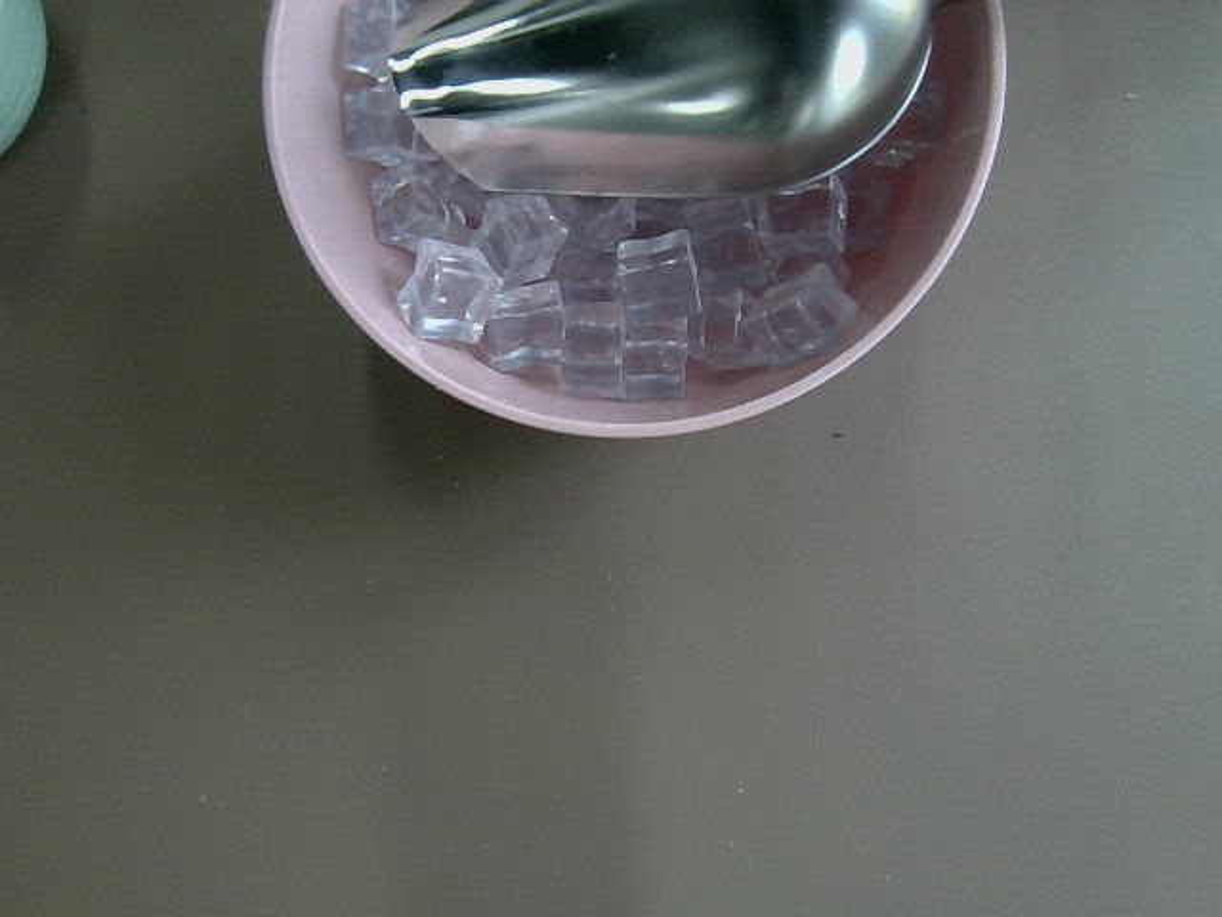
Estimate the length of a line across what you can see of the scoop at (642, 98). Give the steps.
Actual size ≈ 14.0 cm
Opposite edges: (401, 98), (909, 98)
Size in the image = 909 − 401 = 508 px
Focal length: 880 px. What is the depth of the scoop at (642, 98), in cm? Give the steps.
Distance = focal length × actual size / size in the image = 880 × 14.0 / 508 = 24.3 cm
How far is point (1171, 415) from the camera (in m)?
0.318
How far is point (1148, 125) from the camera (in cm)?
32.3
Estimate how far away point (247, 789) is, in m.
0.333
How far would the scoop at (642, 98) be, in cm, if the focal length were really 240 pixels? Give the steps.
Distance = focal length × actual size / size in the image = 240 × 14.0 / 508 = 6.6 cm
